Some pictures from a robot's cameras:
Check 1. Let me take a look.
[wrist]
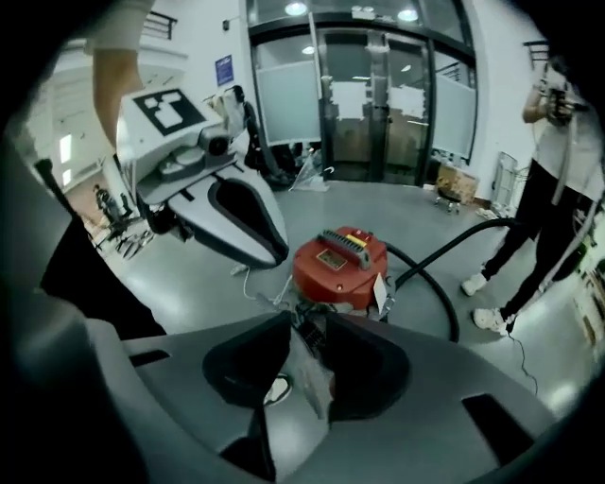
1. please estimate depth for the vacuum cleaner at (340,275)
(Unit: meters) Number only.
0.28
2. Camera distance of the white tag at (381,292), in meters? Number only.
0.29
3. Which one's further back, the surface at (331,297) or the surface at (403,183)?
surface at (403,183)
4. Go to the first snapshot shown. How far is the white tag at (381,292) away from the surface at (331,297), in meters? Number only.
0.13
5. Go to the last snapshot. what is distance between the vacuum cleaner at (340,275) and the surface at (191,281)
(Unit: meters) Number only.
0.99
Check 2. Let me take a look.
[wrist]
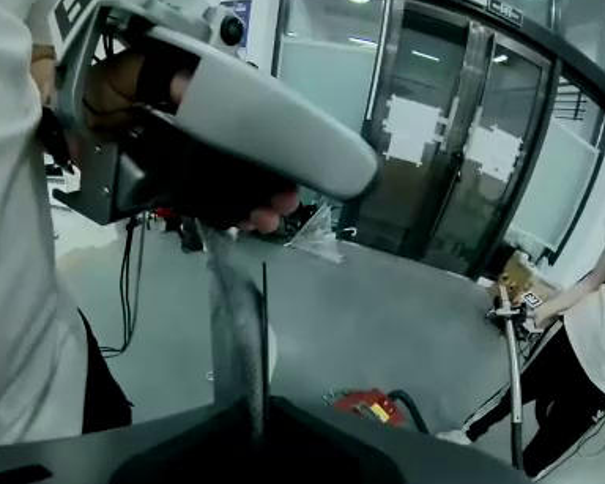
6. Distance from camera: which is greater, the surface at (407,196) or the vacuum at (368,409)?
surface at (407,196)
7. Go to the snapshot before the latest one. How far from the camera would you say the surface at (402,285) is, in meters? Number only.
0.72
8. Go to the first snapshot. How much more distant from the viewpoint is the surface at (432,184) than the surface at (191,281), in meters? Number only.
1.10
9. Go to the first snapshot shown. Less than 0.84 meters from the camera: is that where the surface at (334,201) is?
Nope.
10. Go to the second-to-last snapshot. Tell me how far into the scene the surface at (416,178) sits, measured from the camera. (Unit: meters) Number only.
1.92
